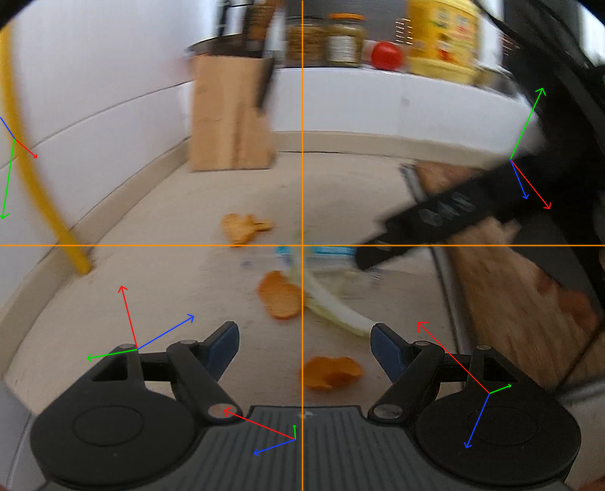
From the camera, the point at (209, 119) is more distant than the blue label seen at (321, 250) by five inches.
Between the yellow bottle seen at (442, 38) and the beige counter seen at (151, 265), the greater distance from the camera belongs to the yellow bottle.
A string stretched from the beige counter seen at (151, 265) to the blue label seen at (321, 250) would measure seven inches.
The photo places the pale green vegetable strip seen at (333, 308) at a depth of nine inches.
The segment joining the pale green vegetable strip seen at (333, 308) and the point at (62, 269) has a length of thirteen inches.
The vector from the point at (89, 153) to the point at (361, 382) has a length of seventeen inches.
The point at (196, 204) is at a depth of fifteen inches.
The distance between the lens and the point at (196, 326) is eight inches.
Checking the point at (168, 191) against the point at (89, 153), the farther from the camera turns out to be the point at (168, 191).
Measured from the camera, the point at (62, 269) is ten inches away.
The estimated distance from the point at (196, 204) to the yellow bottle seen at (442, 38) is nineteen inches.
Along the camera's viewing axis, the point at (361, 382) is seven inches out.
